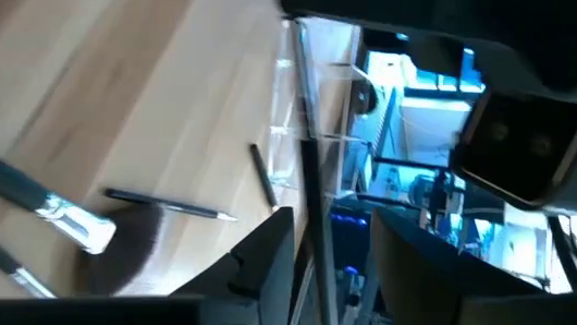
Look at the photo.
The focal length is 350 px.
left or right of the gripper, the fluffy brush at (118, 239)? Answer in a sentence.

To center on the fluffy brush at (118, 239), the arm must translate left.

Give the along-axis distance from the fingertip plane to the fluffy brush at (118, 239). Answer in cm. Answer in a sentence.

Moving straight along its axis, the tool tip reaches the level of the fluffy brush at (118, 239) after 7.4 centimeters.

